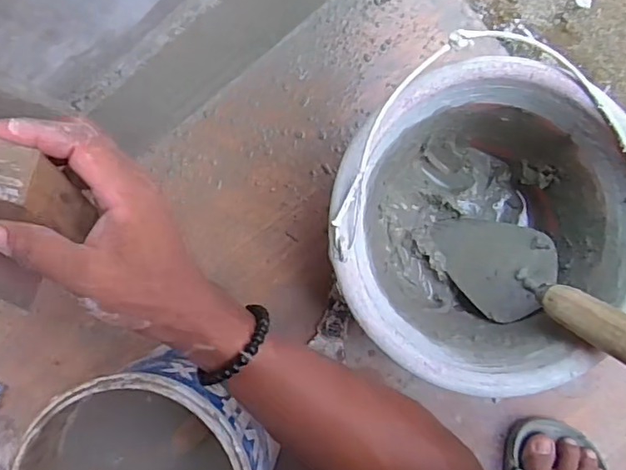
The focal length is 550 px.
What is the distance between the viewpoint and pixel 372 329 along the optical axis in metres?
0.421

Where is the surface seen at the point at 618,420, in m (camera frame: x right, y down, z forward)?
(0.312, 0.189, 0.556)

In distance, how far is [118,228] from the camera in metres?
0.286

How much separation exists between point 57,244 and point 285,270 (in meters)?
0.316

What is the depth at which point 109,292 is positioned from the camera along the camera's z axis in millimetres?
293

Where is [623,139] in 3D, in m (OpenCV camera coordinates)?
(0.232, -0.071, 0.408)

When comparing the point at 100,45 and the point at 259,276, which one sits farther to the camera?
the point at 259,276

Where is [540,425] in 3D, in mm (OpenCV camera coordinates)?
(228, 191, 550)

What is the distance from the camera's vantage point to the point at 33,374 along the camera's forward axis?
23.54 inches

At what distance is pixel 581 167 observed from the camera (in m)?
0.465

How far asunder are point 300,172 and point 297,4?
0.166m

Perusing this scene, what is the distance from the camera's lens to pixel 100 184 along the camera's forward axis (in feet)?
0.923

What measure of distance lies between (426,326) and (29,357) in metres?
0.420

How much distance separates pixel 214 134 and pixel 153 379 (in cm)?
27.8

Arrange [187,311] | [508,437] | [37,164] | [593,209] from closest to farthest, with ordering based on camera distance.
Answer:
1. [37,164]
2. [187,311]
3. [593,209]
4. [508,437]

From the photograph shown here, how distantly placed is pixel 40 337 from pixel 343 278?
36.8cm

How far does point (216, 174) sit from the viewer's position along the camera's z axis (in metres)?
0.585

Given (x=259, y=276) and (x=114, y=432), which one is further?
(x=259, y=276)

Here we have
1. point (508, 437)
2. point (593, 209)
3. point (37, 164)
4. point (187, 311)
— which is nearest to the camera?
point (37, 164)

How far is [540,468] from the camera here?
53.3cm

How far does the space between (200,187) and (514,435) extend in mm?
407

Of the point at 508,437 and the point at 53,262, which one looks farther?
the point at 508,437

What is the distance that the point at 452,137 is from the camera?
526mm
